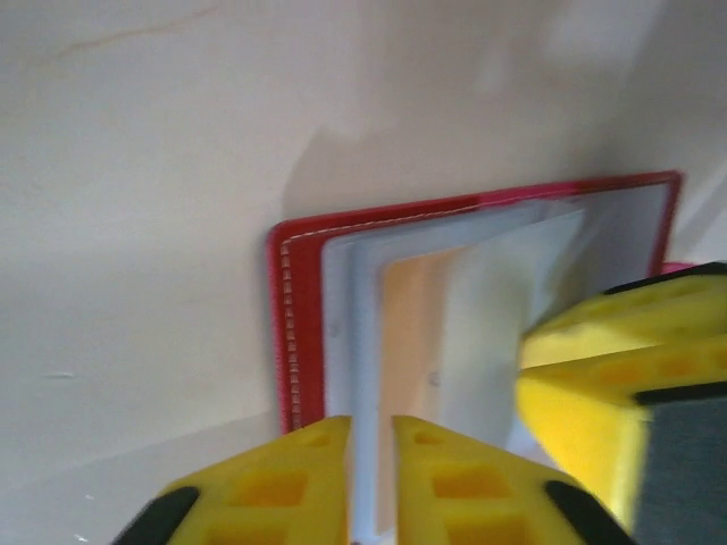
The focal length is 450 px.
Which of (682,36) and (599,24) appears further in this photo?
(682,36)

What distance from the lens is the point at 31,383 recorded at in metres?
0.081

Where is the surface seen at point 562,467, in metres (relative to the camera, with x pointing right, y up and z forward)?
(0.052, -0.051, 0.116)

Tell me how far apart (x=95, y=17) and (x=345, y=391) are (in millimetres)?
91

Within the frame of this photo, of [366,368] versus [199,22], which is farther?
[366,368]

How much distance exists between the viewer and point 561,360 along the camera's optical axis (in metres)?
0.142

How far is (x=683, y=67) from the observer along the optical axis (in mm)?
152

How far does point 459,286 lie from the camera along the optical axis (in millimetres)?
123

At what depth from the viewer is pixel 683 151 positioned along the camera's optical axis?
0.170 meters

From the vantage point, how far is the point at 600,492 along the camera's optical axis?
105mm

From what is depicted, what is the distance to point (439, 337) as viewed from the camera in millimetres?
125

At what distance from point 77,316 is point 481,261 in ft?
0.317

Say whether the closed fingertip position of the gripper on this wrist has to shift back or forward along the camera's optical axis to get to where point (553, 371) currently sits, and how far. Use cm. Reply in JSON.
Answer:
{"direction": "forward", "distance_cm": 2.7}

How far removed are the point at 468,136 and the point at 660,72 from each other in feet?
0.278

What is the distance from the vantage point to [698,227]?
197 mm

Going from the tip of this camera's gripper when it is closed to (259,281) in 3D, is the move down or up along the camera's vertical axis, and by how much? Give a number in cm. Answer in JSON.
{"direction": "up", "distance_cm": 3.3}

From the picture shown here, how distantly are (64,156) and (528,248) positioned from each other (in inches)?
4.61

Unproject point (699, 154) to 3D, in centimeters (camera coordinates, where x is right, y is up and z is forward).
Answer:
(13.4, 4.7, 17.7)

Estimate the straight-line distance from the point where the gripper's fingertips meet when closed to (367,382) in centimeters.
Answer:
2.2

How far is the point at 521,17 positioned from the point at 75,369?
0.418 ft

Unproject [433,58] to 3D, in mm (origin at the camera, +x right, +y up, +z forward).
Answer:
(16, 49, 101)

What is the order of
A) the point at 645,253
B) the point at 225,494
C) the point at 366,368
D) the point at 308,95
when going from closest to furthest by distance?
1. the point at 225,494
2. the point at 308,95
3. the point at 366,368
4. the point at 645,253

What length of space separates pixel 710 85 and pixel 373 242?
0.506ft

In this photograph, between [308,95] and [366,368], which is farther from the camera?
[366,368]

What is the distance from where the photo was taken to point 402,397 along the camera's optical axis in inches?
4.85

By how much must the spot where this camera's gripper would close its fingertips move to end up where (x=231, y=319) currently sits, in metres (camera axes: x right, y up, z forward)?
(-0.030, 0.024, 0.003)

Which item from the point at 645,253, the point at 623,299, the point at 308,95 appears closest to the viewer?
the point at 308,95
